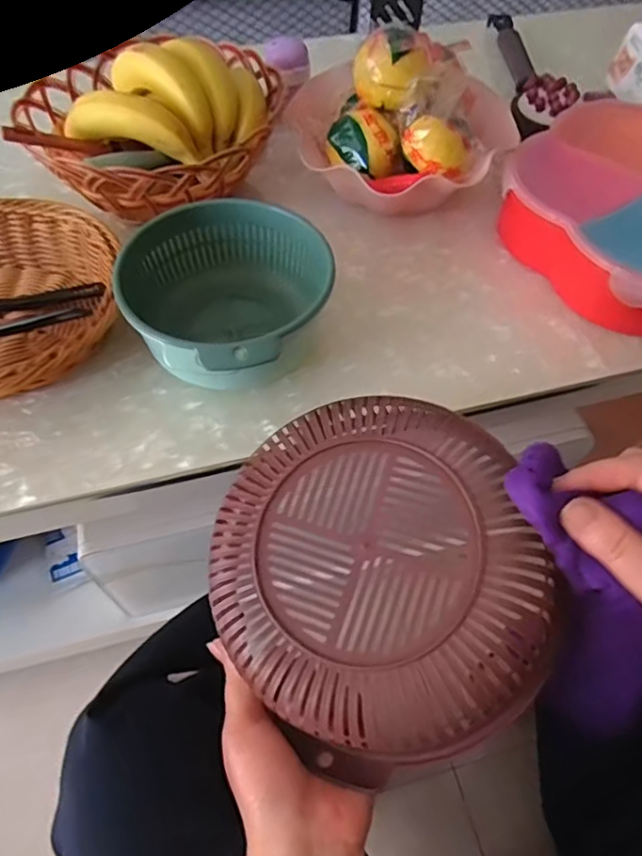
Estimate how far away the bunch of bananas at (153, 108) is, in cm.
51.0
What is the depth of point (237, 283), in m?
0.424
